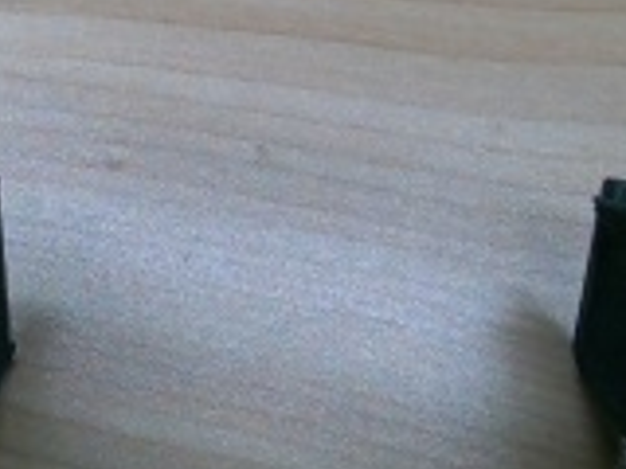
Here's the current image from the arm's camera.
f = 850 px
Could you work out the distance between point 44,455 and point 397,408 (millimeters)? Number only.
41
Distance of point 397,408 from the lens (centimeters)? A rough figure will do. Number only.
10
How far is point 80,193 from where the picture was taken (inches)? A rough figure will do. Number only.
4
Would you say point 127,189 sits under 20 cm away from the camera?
yes
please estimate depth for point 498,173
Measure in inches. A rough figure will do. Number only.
5
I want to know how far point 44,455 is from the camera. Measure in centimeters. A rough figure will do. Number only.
10
